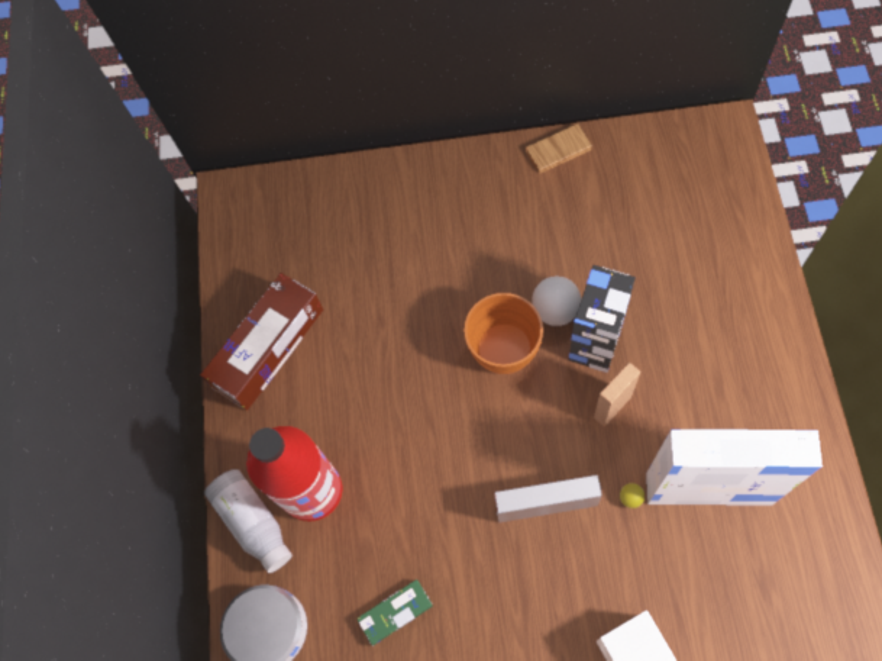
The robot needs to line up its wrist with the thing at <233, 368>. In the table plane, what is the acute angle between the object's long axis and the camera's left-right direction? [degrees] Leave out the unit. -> 56
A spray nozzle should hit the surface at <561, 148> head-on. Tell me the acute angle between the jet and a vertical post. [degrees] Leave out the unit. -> 1
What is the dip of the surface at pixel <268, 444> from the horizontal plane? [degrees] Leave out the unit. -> 0
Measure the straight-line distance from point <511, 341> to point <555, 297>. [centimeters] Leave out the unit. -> 8
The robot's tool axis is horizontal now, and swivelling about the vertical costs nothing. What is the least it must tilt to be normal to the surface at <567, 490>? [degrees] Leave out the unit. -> 90
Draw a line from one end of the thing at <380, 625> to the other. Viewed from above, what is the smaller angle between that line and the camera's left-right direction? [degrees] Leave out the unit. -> 31
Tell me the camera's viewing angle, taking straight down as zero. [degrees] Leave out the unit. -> 22
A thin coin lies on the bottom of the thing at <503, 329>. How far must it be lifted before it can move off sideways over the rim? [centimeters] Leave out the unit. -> 6
